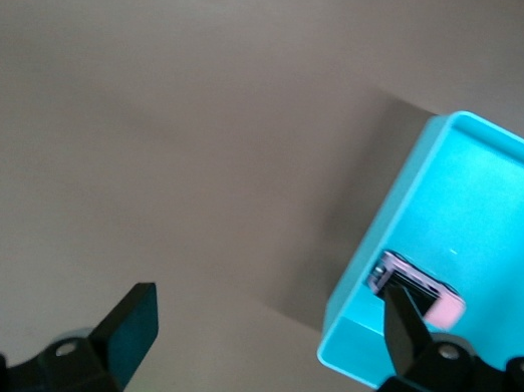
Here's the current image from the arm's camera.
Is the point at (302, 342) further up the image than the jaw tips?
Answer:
no
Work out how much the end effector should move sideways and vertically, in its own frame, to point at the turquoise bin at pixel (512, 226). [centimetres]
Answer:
29 to the right / 7 down
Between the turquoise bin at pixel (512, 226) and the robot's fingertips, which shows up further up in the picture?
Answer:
the turquoise bin at pixel (512, 226)
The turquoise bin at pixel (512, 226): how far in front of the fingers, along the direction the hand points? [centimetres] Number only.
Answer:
33
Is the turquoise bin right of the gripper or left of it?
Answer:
right
